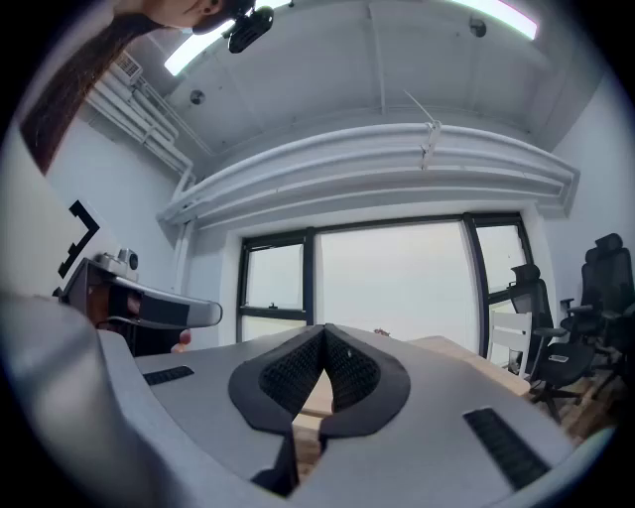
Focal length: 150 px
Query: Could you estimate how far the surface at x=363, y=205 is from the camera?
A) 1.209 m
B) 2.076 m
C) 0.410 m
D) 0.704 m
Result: A
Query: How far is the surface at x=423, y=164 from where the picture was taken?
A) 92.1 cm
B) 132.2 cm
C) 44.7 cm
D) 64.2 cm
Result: A
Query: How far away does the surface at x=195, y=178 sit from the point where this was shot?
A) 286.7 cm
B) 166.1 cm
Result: B
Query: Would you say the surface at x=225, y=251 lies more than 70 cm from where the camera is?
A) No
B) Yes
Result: B
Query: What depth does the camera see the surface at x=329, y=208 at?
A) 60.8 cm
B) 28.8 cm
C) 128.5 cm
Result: C
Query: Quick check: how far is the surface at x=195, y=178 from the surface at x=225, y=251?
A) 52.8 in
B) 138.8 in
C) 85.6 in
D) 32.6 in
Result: A
